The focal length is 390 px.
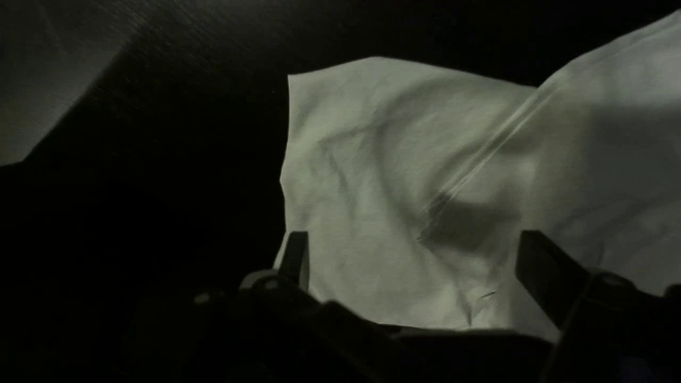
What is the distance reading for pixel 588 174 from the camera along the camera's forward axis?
27.6 centimetres

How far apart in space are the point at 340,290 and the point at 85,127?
0.261 meters

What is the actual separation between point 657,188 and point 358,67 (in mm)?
230

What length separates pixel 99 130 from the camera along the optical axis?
33.2 centimetres

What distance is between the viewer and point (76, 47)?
30.3 cm

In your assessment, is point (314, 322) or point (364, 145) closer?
point (314, 322)

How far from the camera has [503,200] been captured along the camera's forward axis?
0.997 ft

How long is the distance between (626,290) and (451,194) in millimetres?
199

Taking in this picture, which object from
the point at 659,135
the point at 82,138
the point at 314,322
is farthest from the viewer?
the point at 82,138

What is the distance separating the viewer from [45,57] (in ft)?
1.016

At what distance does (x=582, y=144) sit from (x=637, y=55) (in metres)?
0.063

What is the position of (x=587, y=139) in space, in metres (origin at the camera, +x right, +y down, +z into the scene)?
(0.170, -0.037, 0.270)

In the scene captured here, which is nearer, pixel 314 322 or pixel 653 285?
pixel 314 322

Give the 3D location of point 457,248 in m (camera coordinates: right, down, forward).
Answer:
(0.096, 0.045, 0.325)

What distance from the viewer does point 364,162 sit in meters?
0.307

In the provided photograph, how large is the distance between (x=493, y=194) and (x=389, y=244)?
9.3cm

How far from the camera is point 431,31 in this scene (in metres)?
0.265

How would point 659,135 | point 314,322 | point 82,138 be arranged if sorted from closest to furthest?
1. point 314,322
2. point 659,135
3. point 82,138

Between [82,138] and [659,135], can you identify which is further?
[82,138]

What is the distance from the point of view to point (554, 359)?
7.6 cm

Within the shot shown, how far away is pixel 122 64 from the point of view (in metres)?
0.303

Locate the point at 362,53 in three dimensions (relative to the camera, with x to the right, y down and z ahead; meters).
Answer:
(0.014, -0.099, 0.277)
